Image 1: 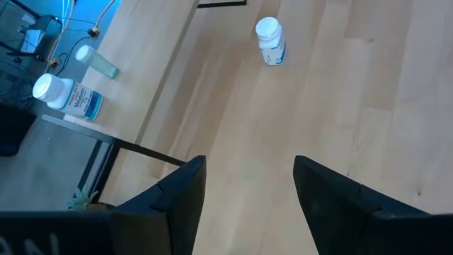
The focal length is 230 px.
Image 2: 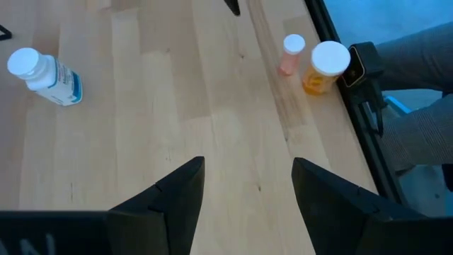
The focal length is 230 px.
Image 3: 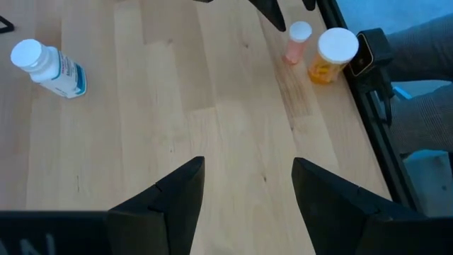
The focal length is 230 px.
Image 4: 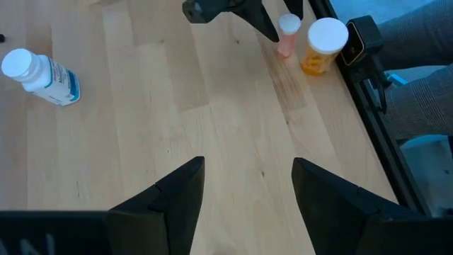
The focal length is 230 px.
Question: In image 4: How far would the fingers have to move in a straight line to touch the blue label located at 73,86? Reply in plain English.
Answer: Straight-line range from the fingertips to the blue label located at 73,86: 13.7 in.

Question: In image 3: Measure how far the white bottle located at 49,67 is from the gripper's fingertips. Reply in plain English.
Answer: The distance from the fingertips to the white bottle located at 49,67 is 12.5 in.

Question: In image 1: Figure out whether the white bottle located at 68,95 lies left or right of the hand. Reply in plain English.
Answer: For alignment with the white bottle located at 68,95, the direction of travel is left.

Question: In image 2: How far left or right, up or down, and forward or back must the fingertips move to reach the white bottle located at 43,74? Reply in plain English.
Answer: Seen from the gripper's frame, the fingertips reach the white bottle located at 43,74 by moving 9.8 in left, 0.9 in up and 7.8 in forward.

